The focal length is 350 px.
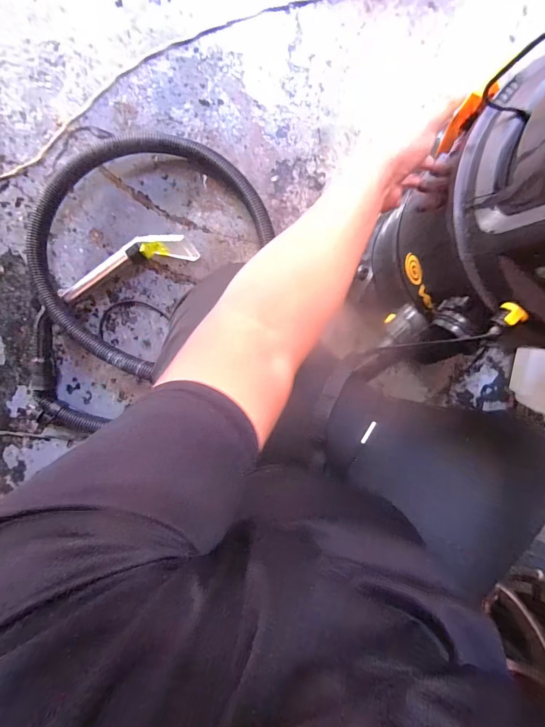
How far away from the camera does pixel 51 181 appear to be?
835 millimetres

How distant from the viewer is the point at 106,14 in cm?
78.6

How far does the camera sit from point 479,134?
36.2 centimetres

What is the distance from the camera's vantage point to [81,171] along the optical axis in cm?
82.9

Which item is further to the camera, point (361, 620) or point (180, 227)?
point (180, 227)

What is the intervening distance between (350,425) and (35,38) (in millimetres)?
1088

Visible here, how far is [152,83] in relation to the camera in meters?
0.806

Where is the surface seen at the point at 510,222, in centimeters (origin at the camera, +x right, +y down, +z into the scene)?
(21.7, -12.9, 32.3)

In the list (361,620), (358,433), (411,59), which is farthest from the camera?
(411,59)

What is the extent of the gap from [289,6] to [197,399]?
0.978m

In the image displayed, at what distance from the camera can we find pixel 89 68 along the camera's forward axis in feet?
2.652

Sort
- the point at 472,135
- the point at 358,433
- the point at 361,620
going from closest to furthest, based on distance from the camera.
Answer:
1. the point at 361,620
2. the point at 472,135
3. the point at 358,433

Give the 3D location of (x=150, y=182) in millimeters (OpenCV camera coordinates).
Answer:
(-286, -424, 829)

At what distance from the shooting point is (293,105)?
80.2 centimetres

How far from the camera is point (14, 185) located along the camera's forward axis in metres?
0.833

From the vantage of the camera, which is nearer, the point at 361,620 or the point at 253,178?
the point at 361,620

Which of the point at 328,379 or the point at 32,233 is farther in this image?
the point at 32,233

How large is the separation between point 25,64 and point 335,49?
70.6 cm

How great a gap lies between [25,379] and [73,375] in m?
0.105

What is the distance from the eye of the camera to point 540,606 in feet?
2.266

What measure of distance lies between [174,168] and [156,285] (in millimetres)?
273

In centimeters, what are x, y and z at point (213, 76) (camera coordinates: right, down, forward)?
(-13.4, -65.1, 80.3)

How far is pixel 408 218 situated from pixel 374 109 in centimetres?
43.6
